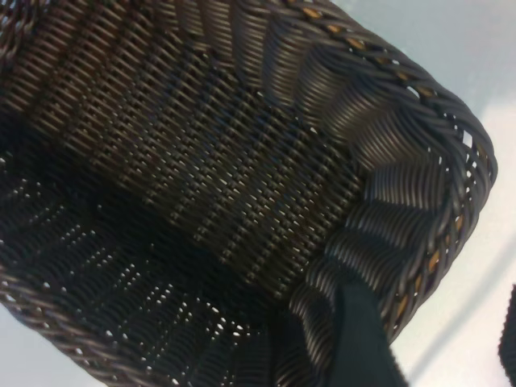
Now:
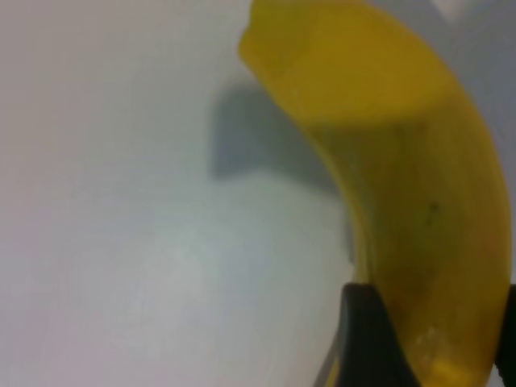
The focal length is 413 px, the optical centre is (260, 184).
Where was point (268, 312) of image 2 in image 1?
out of view
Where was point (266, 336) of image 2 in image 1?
out of view
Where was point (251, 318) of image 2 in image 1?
out of view
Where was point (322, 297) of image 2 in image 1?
out of view
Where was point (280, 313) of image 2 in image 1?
out of view
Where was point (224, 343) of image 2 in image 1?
out of view
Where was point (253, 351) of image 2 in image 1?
out of view
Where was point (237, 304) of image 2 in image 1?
out of view
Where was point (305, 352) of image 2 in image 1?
out of view
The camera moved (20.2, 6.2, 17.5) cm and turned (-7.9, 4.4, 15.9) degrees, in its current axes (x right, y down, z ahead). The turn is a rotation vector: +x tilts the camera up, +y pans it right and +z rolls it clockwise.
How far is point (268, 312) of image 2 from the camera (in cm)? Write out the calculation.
Match in image 1: out of view, so can't triangulate
Depth by eye ~ 13.3 cm
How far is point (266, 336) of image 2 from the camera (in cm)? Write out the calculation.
Match in image 1: out of view, so can't triangulate
Depth by eye ~ 13.4 cm
